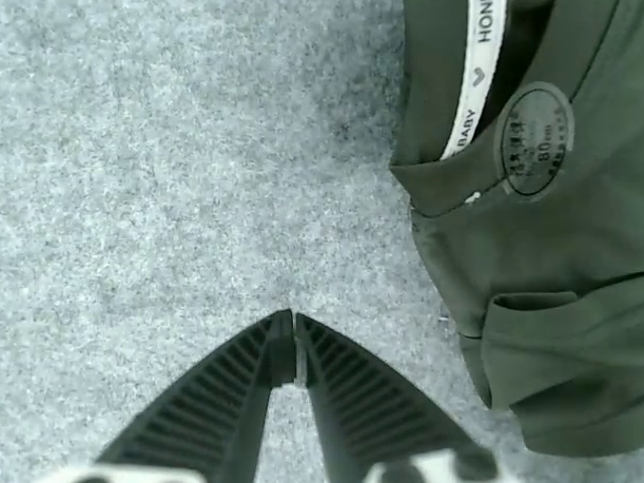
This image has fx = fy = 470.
From this vantage point, how far off is the surface at (236, 47)?
A: 36.7 centimeters B: 16.8 centimeters
B
Work out how far the surface at (125, 225) is from the camera's viewpoint.
A: 10.8 centimeters B: 6.3 centimeters C: 18.7 centimeters D: 3.6 centimeters
C
Which has the larger depth value, the surface at (254, 335) or the surface at (277, 214)?
A: the surface at (277, 214) B: the surface at (254, 335)
A
